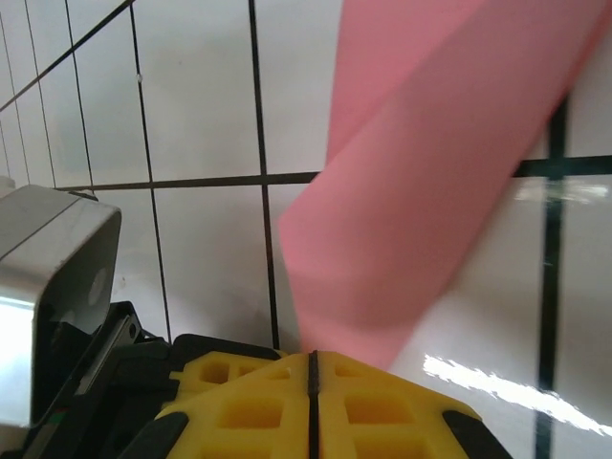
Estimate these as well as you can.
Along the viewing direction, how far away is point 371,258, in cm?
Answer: Around 12.1 cm.
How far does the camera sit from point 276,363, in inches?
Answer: Around 3.3 in.
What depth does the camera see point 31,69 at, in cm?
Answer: Around 34.9 cm.
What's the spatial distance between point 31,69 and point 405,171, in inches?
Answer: Around 15.6 in.
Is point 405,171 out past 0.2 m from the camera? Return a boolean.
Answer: False
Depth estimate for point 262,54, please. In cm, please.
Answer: Around 14.2 cm.
